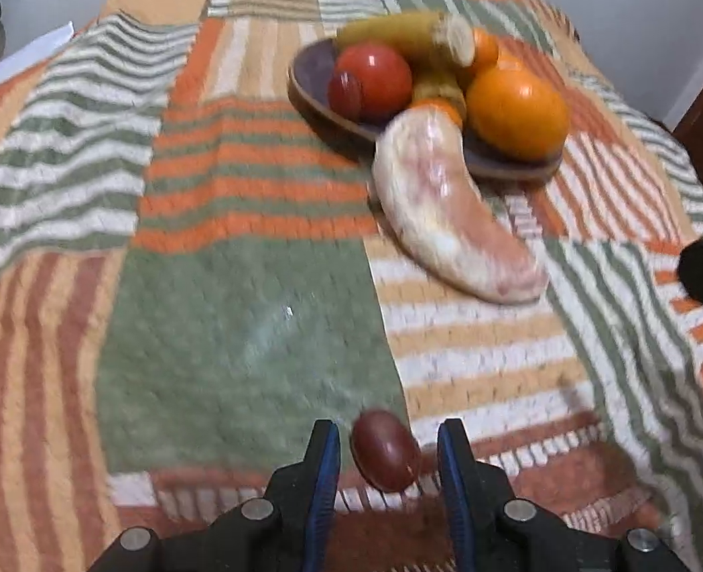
Q1. The surface at (x=330, y=262) and the small dark red fruit near (x=387, y=449): distance? I need it in centimeters. Number only.
A1. 8.5

Q2. Could you figure out which of the surface at (x=330, y=262) and the small dark red fruit near (x=387, y=449) is farther away?
A2. surface at (x=330, y=262)

Q3. What's the straight distance from the surface at (x=66, y=389) over to the surface at (x=412, y=296)? I need it in centimeters. Number only.
A3. 14.2

Q4. What distance is the surface at (x=66, y=389) from the camera at? I need it in centimeters. Number only.
A4. 11.8

Q5. Measure the surface at (x=683, y=174) to the surface at (x=167, y=385), straight line. I need it in centimeters. Number only.
A5. 47.1

Q6. Need depth of the surface at (x=55, y=371) from the camera. I need it in centimeters. Number only.
A6. 12.1

